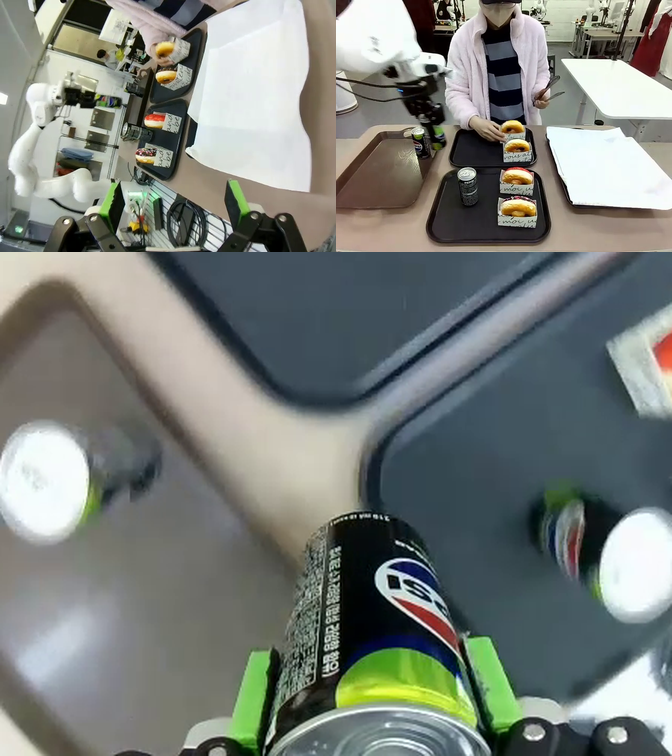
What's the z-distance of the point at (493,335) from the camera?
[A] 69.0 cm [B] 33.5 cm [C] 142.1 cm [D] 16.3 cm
[B] 33.5 cm
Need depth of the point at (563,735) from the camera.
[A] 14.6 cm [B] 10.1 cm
[B] 10.1 cm
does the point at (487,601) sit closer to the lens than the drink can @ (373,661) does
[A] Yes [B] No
[B] No
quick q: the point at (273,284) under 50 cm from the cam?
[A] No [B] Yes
[B] Yes
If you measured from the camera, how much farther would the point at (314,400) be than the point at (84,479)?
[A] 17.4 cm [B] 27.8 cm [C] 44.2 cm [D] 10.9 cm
[D] 10.9 cm
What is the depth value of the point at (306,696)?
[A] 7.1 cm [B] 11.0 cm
[B] 11.0 cm
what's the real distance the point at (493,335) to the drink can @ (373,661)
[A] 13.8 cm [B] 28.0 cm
[B] 28.0 cm
